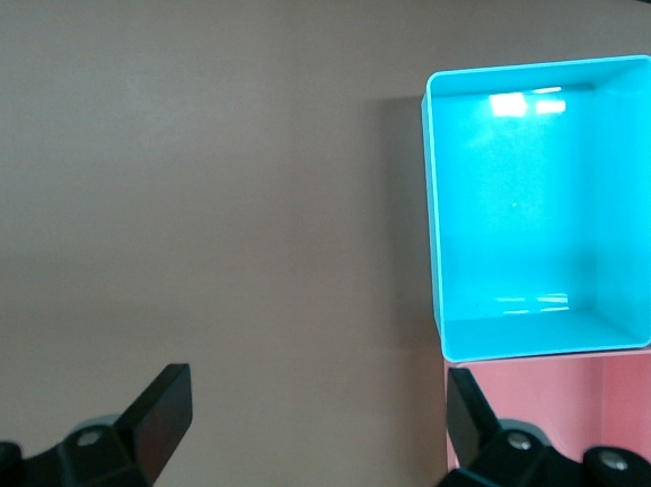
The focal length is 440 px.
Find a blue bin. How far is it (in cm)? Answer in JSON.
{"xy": [540, 151], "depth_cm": 56.0}
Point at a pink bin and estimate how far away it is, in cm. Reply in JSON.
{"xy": [588, 399], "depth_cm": 60.1}
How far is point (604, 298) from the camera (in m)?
0.567
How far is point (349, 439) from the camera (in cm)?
61.0
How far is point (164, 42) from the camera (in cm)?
54.4
